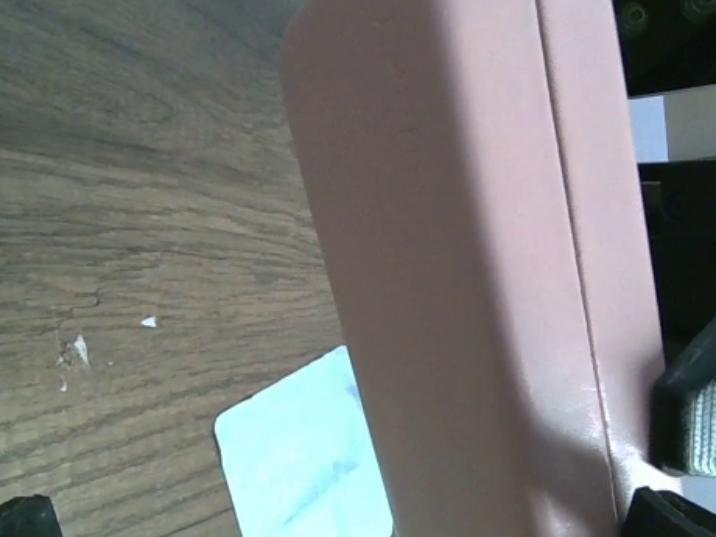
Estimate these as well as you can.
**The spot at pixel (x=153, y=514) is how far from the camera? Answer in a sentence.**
The estimated depth of the spot at pixel (x=153, y=514) from the camera is 24.8 centimetres.

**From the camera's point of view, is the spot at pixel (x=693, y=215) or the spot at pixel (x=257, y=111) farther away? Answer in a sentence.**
Of the spot at pixel (x=257, y=111) and the spot at pixel (x=693, y=215), the one farther from the camera is the spot at pixel (x=257, y=111).

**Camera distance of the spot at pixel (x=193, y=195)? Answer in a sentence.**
The distance between the camera and the spot at pixel (x=193, y=195) comes out to 30.9 centimetres.

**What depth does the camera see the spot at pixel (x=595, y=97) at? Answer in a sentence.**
The range from the camera to the spot at pixel (x=595, y=97) is 8.5 centimetres.

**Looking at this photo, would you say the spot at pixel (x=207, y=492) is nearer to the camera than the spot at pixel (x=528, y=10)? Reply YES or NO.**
NO

